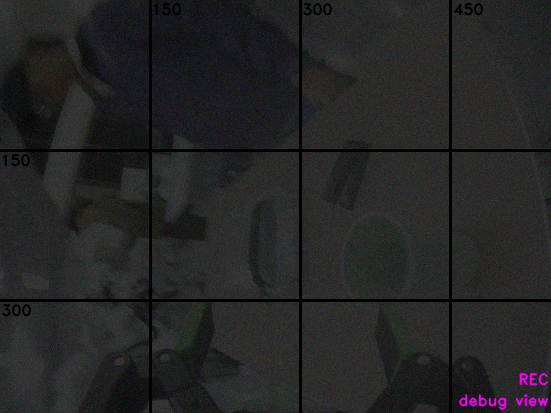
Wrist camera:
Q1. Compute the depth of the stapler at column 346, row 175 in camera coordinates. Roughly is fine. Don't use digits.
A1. Four hundred ninety-seven millimetres

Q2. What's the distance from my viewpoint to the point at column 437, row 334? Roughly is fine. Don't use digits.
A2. Three hundred forty-eight millimetres

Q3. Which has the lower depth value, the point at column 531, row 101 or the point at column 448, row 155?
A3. The point at column 448, row 155

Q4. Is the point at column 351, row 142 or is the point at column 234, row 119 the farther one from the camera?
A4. The point at column 234, row 119

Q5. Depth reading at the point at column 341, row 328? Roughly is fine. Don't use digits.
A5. Five hundred fifteen millimetres

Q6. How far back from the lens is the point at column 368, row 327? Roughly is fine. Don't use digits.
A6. Four hundred sixty millimetres

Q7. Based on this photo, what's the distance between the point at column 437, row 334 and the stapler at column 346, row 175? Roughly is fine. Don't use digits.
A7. Two hundred eighty-four millimetres

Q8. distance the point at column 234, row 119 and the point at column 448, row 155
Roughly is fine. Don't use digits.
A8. Five hundred twenty-six millimetres

